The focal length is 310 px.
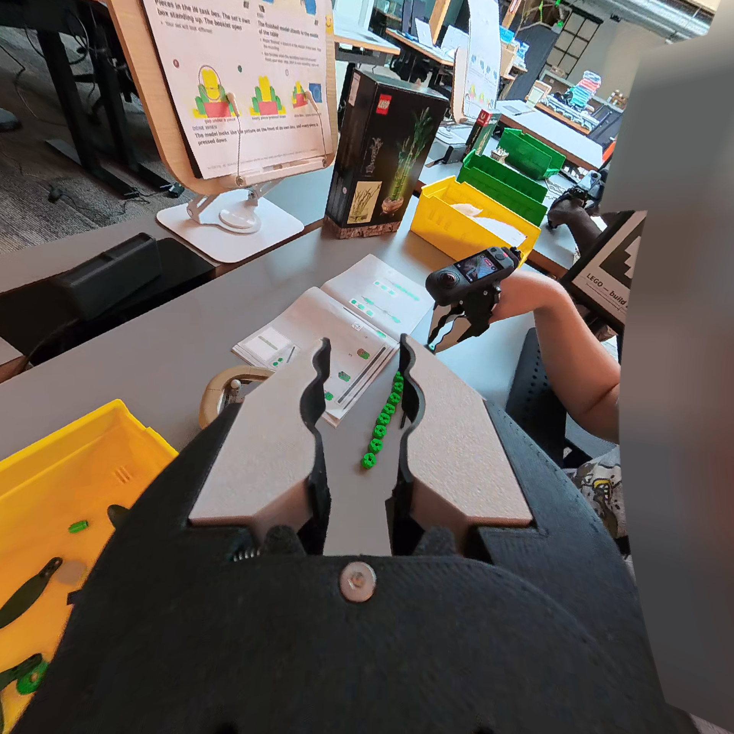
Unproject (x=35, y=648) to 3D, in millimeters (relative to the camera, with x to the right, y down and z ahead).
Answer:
(-232, 197, 215)

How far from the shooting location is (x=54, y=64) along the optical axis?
128.4cm

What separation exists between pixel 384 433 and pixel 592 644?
0.36 m

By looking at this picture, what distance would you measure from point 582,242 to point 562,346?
2.262 feet

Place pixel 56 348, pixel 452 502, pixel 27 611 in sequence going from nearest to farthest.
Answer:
pixel 452 502 < pixel 27 611 < pixel 56 348

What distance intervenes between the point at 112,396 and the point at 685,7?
7.93m

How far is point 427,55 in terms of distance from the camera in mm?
3352

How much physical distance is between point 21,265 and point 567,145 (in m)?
2.39

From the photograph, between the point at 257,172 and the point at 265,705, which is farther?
the point at 257,172

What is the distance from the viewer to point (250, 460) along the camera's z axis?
0.08 meters

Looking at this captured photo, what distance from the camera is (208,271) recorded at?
1.602 ft

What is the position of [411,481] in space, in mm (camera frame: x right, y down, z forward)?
(10, 26, 71)

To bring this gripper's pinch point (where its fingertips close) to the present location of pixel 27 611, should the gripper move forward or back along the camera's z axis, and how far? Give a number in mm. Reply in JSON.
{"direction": "forward", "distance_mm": 71}

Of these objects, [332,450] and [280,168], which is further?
[280,168]

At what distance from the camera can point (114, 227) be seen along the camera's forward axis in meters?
0.48

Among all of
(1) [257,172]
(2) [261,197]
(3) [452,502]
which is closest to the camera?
(3) [452,502]

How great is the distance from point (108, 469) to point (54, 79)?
204.3 centimetres

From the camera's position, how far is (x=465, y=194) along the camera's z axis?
0.85m

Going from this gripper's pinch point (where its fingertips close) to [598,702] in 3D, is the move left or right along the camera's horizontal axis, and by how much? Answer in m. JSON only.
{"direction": "right", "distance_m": 0.030}

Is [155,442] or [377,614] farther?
[155,442]

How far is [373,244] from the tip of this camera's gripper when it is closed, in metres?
0.60

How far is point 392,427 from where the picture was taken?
16.70 inches

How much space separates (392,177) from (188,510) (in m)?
0.70

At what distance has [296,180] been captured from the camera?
0.76 m

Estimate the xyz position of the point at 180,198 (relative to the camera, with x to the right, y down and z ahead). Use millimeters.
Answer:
(-1058, -956, 1745)

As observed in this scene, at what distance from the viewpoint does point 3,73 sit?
6.215 feet

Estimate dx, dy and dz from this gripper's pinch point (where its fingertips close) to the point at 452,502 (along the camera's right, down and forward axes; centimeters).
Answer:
(1.9, 4.3, -8.7)
